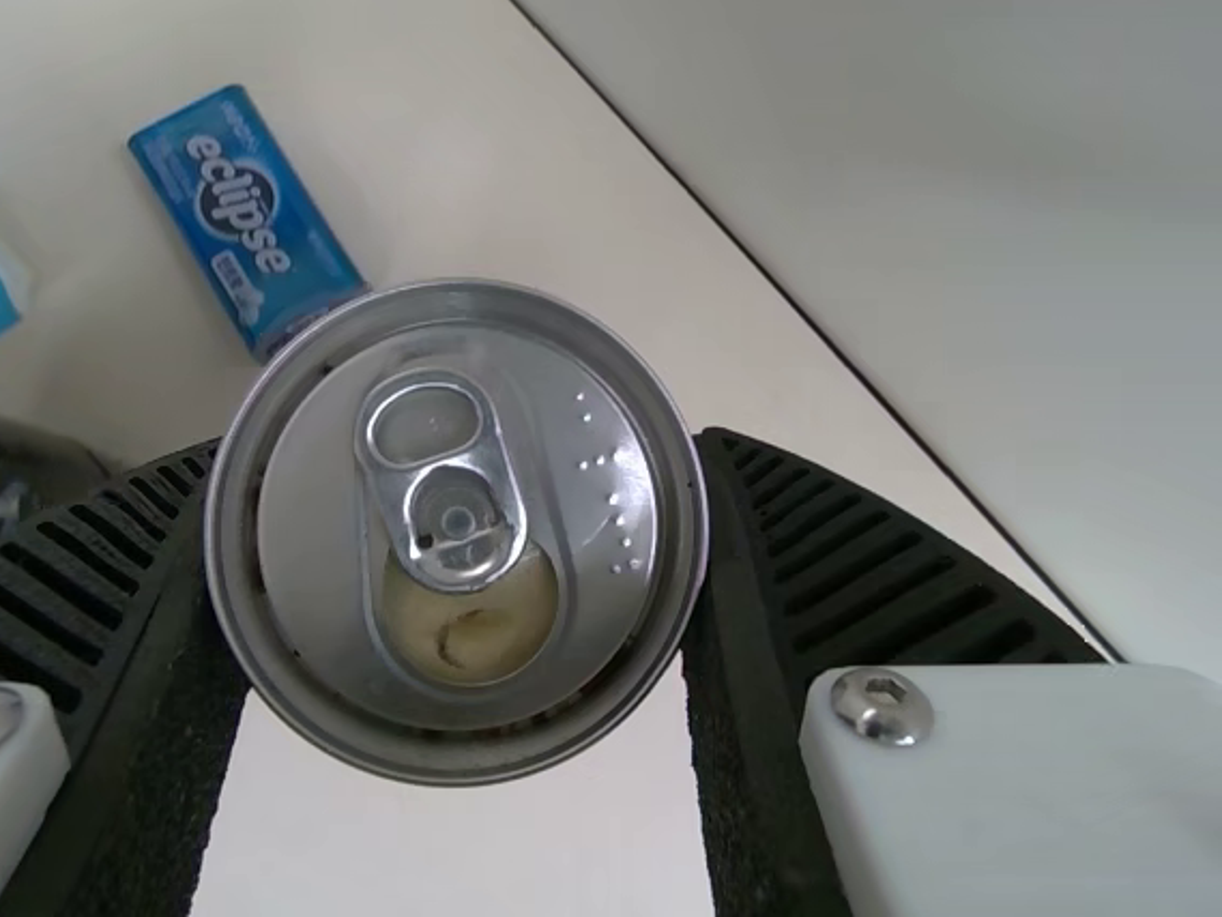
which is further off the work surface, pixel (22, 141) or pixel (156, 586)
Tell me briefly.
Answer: Of pixel (22, 141) and pixel (156, 586), pixel (156, 586) is higher.
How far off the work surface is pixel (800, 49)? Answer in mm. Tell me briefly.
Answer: Relative to the work surface, the height of pixel (800, 49) is 57 millimeters.
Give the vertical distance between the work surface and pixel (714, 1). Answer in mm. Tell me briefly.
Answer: Pixel (714, 1) is 50 millimeters above the work surface.
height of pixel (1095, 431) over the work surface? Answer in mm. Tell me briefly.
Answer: Relative to the work surface, the height of pixel (1095, 431) is 26 millimeters.
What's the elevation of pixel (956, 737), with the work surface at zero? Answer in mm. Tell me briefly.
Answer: Pixel (956, 737) is 197 millimeters above the work surface.
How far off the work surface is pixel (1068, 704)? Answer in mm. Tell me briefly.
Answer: Relative to the work surface, the height of pixel (1068, 704) is 197 millimeters.
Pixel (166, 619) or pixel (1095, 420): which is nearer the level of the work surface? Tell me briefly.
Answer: Of pixel (166, 619) and pixel (1095, 420), pixel (1095, 420) is lower.
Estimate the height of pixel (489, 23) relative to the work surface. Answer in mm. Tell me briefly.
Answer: Pixel (489, 23) is 0 millimeters above the work surface.
